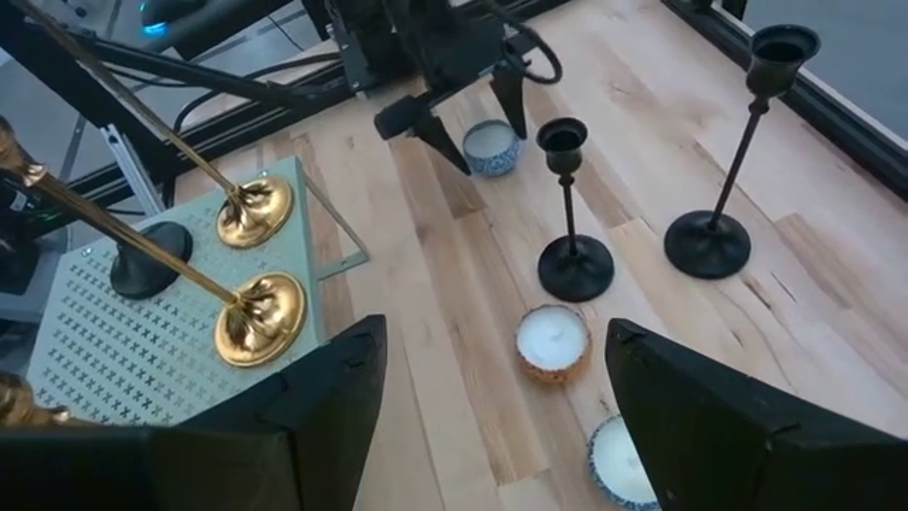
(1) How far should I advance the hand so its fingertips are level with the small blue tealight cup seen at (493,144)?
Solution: 41.0 centimeters.
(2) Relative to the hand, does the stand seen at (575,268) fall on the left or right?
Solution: Right.
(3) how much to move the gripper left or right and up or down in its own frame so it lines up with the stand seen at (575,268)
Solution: 9.7 centimeters right, then 9.9 centimeters down.
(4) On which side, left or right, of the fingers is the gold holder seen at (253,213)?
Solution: Left.
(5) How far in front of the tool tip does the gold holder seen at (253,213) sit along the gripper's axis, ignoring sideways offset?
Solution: 23.8 centimeters.
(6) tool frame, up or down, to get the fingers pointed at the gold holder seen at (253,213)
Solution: Down.
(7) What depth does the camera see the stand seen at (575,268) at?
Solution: 41.3 centimeters.
